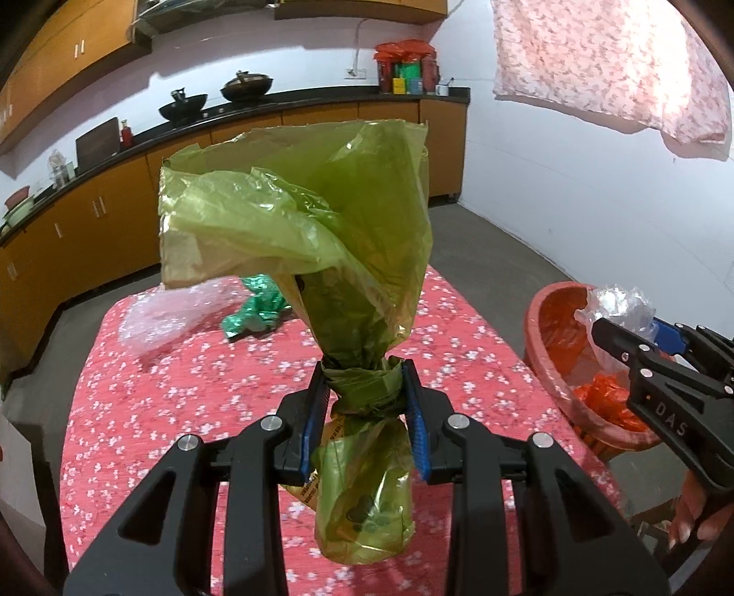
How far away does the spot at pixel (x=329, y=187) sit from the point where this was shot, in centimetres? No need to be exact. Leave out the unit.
7
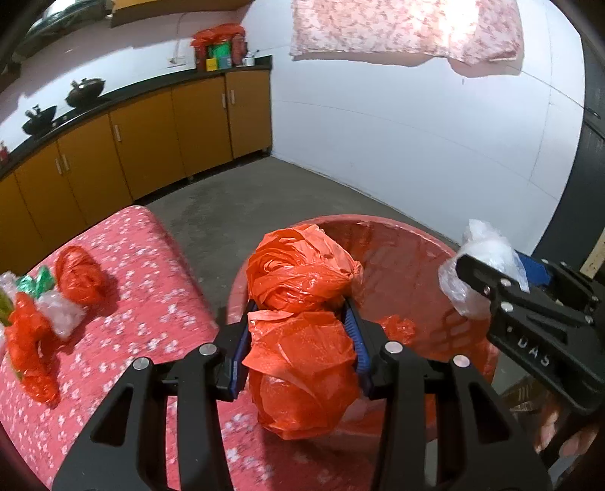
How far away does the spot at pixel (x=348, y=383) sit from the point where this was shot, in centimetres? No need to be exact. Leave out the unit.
7
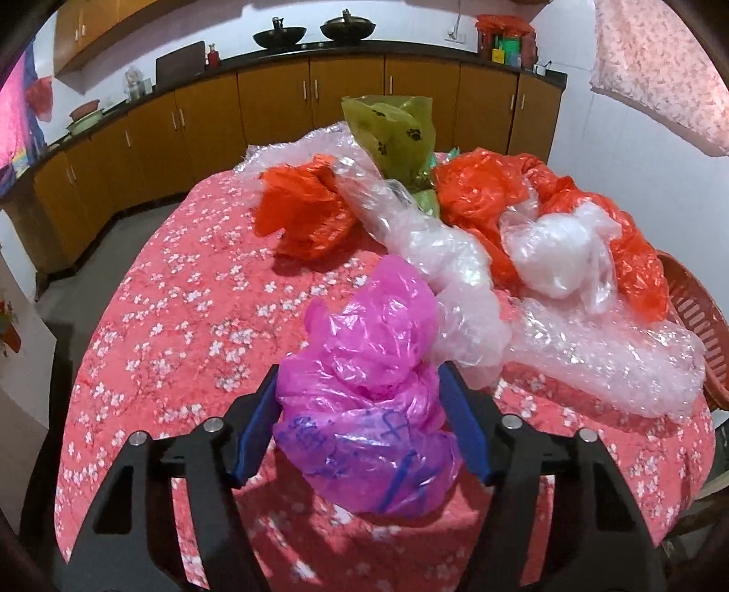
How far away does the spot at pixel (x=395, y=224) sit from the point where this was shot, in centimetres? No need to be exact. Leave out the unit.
17
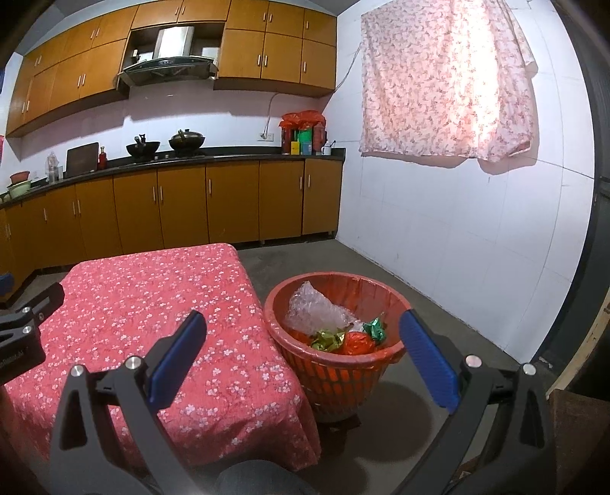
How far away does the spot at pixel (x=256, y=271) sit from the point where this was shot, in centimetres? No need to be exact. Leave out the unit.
158
